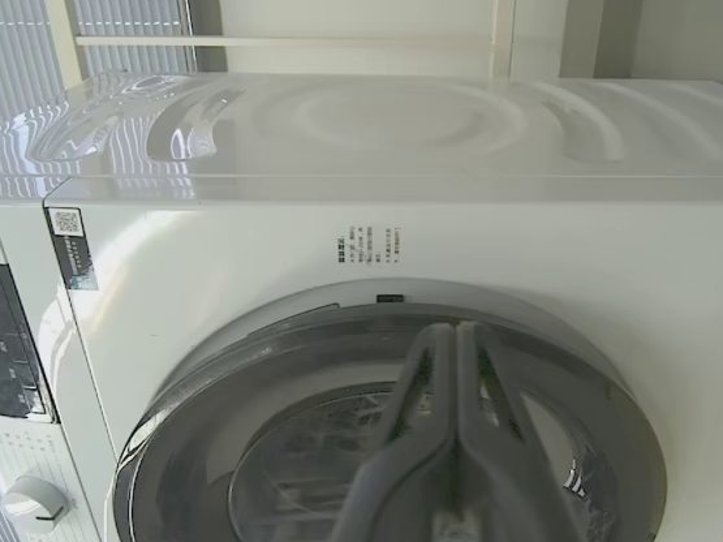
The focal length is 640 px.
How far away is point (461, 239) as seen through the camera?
42.8cm

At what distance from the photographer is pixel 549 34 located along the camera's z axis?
110.5cm

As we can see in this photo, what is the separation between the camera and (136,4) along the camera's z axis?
3.664ft

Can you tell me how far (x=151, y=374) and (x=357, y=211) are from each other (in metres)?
0.191

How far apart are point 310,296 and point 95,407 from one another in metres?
0.192

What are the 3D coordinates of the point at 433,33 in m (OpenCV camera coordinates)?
(0.124, -0.419, 1.102)

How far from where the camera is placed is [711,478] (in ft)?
1.717

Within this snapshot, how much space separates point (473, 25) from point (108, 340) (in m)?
0.869

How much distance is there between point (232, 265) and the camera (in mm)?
441

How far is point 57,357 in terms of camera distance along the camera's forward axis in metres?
0.484

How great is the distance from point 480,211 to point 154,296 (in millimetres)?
227

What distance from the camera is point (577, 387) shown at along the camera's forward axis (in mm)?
427

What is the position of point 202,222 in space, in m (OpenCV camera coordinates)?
(-0.103, -0.032, 0.432)

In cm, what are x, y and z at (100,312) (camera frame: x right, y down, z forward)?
(-17.7, 2.8, 46.1)

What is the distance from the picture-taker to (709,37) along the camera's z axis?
79.8 centimetres

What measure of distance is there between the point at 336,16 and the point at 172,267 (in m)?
0.790

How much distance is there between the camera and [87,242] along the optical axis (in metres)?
0.439

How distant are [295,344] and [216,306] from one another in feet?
0.241
